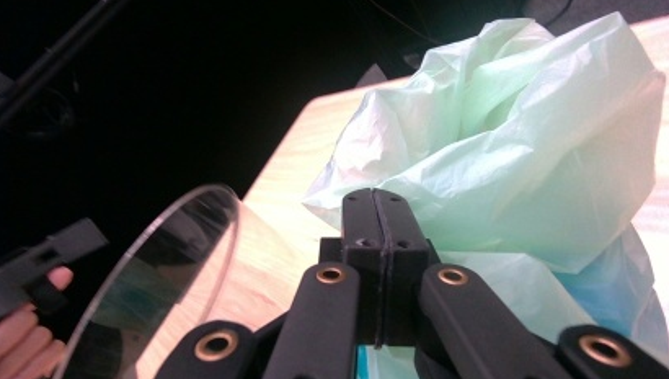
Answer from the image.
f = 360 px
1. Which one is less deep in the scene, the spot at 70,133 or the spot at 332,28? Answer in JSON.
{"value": "spot at 70,133"}
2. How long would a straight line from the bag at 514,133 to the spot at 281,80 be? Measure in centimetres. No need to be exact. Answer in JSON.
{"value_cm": 123}
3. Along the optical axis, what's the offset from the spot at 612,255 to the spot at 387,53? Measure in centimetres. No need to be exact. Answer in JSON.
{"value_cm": 139}
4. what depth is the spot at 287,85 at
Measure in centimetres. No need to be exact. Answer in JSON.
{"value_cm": 127}
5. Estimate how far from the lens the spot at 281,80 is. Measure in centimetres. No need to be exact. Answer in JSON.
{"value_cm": 125}
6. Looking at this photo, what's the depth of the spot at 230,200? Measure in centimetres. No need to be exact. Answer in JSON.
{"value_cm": 23}
